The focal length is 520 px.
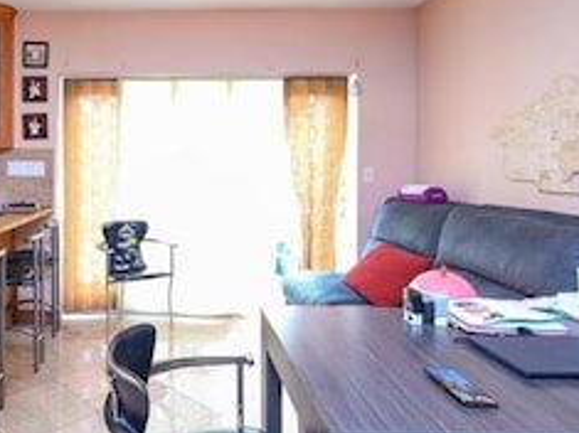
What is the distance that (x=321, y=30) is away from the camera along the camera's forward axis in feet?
13.8

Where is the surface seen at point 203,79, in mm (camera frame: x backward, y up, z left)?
(-4178, 1148, 766)

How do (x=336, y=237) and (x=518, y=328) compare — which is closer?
(x=518, y=328)

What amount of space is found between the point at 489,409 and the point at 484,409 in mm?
10

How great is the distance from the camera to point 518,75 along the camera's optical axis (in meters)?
3.22

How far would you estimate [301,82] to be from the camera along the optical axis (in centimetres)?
434

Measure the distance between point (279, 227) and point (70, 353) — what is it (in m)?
2.02

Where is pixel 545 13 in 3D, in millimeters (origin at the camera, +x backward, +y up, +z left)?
(-2992, 1071, -1239)

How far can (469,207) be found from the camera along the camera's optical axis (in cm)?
340

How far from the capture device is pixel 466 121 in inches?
148

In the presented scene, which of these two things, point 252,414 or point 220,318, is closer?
point 252,414

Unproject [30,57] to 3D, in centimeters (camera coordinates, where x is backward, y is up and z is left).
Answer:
(-372, 128, 210)

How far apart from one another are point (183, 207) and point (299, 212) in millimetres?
985

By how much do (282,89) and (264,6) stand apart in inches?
27.6

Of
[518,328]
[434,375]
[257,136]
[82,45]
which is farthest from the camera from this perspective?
[257,136]

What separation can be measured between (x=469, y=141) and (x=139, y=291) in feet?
9.17

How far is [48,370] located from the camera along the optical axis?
298 cm

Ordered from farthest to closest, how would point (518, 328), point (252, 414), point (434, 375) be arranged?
point (252, 414) > point (518, 328) > point (434, 375)

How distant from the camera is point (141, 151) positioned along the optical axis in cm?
428

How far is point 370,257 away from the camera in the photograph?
345 centimetres

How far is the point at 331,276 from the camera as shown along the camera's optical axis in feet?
12.5

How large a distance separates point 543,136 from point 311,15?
6.47 feet
